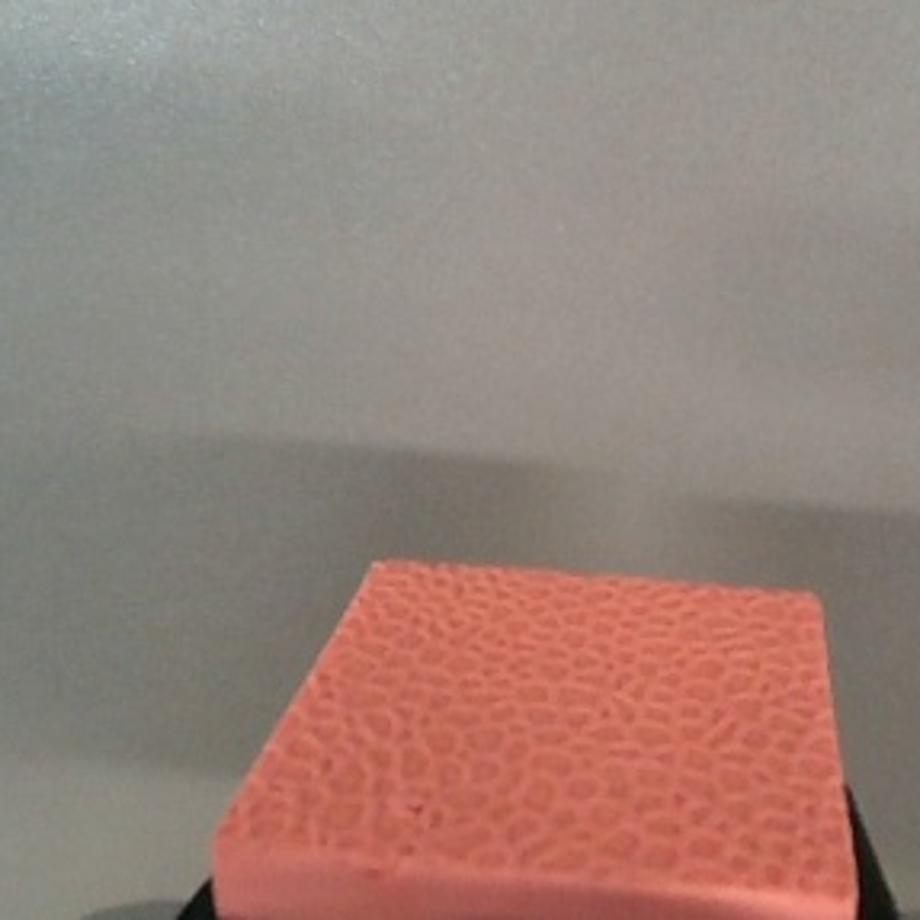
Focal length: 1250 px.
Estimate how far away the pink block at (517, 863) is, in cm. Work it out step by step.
Actual size ≈ 5.9 cm
Edges: (216, 863), (851, 863)
Apparent size = 851 - 216 = 635 px
Distance = focal length × actual size / apparent size = 1250 × 5.9 / 635 = 11.6 cm
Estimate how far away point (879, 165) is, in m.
0.23
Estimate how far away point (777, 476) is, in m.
0.24
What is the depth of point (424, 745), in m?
0.13
